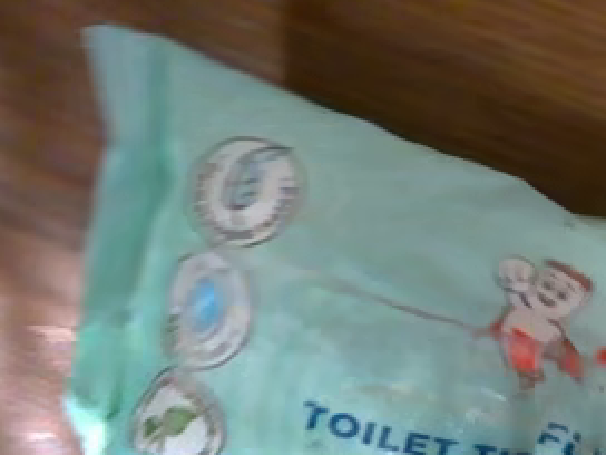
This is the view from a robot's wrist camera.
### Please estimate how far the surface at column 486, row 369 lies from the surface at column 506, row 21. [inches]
Just about 2.0 in.

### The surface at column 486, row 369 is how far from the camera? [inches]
That's 3.7 in.

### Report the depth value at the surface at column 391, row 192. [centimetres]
Depth: 10.0 cm.

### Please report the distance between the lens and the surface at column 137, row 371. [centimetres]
11.8 cm or so.

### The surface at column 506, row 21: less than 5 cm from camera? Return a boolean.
False

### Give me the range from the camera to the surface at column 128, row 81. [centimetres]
12.2 cm, roughly.

